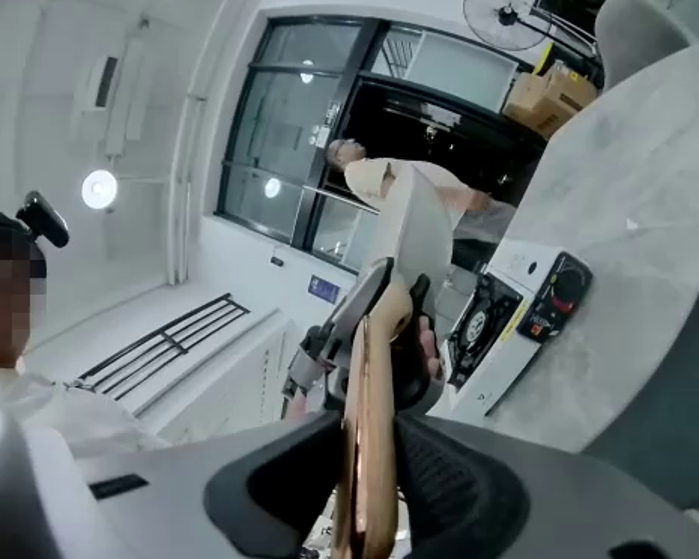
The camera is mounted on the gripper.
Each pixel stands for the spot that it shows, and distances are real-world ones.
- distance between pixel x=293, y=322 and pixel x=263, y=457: 3.4 meters
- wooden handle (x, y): x=367, y=416
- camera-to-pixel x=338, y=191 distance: 2.8 meters
